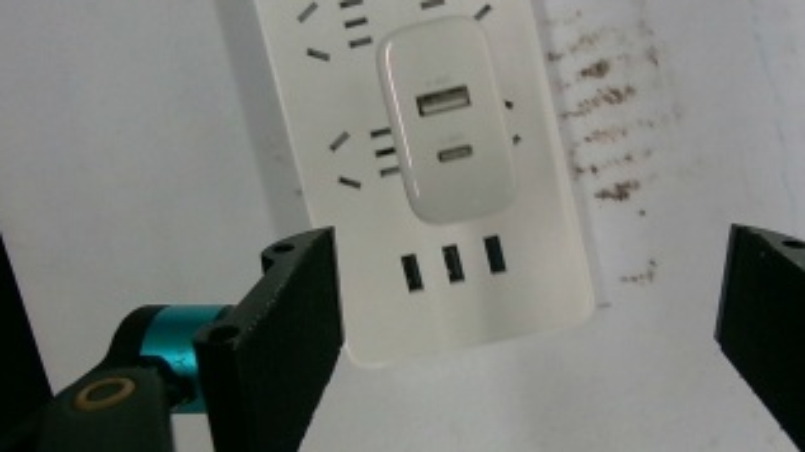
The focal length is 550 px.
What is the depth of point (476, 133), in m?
0.17
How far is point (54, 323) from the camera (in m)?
0.22
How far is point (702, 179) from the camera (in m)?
0.20
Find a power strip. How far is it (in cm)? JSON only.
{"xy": [463, 283], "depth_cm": 18.1}
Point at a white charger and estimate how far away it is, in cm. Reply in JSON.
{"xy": [438, 67], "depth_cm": 17.3}
